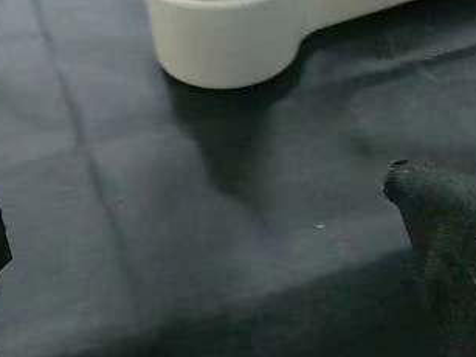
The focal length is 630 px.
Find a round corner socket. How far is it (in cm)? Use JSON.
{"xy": [233, 42], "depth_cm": 19.6}
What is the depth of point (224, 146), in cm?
19.2
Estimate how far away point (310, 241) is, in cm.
16.2
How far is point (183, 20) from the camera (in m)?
0.198
